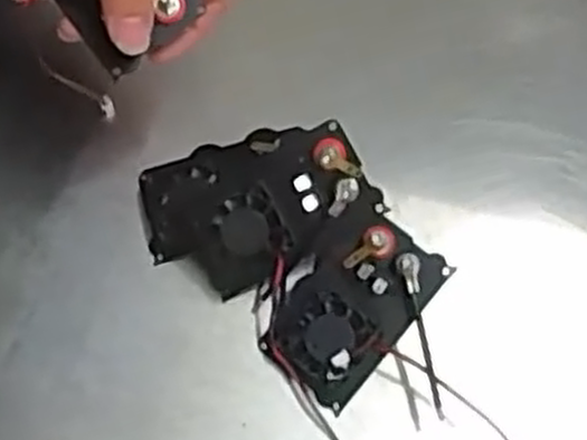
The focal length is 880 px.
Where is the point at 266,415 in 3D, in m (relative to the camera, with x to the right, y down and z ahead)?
(-0.014, 0.095, 0.428)

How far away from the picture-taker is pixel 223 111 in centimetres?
66.5

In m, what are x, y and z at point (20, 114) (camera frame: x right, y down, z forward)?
(-0.151, -0.058, 0.480)

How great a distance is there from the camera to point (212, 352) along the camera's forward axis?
441mm

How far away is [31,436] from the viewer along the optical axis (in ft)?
1.365

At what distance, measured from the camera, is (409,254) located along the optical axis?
437 millimetres

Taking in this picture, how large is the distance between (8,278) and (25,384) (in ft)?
0.186

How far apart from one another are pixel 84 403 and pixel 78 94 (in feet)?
0.557

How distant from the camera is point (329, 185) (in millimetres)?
432

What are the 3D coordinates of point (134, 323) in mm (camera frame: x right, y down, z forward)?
(-81, 53, 445)

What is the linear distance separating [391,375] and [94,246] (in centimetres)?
16.8

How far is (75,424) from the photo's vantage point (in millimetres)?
419

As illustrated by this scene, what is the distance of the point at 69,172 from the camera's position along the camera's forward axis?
471 millimetres

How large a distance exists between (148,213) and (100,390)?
0.317 feet

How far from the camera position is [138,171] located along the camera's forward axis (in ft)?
1.555

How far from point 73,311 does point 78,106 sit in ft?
0.379

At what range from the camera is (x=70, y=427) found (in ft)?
1.373

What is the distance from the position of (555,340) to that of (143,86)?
26.2cm
